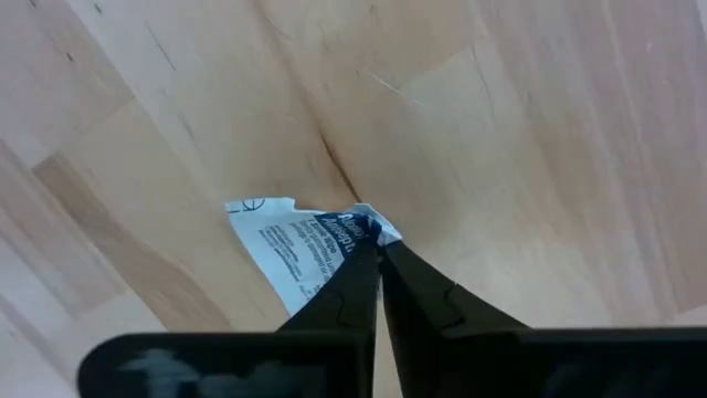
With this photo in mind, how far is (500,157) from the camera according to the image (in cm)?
9.7

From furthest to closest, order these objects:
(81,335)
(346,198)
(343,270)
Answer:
(81,335)
(346,198)
(343,270)

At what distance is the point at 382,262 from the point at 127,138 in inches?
3.14

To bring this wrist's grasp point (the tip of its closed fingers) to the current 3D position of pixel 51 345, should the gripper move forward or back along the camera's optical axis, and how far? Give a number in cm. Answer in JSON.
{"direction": "forward", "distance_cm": 2.2}

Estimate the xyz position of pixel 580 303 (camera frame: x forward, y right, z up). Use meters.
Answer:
(0.110, 0.071, -0.033)

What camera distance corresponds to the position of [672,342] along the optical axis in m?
0.035

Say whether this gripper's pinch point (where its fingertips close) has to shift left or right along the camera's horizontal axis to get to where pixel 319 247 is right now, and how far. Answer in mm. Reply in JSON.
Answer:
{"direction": "left", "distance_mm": 20}

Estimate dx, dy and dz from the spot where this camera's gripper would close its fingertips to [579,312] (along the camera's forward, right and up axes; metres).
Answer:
(0.002, 0.060, -0.018)

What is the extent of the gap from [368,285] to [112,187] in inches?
3.36

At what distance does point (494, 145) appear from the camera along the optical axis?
0.313ft

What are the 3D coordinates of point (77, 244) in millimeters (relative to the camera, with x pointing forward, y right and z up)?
(116, -89, -16)

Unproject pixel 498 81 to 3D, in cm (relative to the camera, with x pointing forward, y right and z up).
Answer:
(9.0, 3.7, 2.9)

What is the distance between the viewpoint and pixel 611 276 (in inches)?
4.19

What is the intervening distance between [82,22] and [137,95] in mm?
21

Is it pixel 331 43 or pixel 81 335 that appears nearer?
pixel 331 43

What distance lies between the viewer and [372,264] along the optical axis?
0.085 metres

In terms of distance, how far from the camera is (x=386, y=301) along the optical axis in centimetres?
9.4

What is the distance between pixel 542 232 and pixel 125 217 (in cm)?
12.6

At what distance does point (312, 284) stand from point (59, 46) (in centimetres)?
9.5

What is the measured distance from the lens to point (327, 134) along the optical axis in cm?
9.8

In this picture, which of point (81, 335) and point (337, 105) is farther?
point (81, 335)

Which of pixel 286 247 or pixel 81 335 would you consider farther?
pixel 81 335

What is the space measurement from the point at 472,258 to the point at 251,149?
72 millimetres

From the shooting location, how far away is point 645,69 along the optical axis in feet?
0.285

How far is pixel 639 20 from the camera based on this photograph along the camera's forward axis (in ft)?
0.274

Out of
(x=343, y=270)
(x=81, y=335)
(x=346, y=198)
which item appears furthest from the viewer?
(x=81, y=335)

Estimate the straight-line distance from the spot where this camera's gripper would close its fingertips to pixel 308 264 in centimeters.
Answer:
2.4
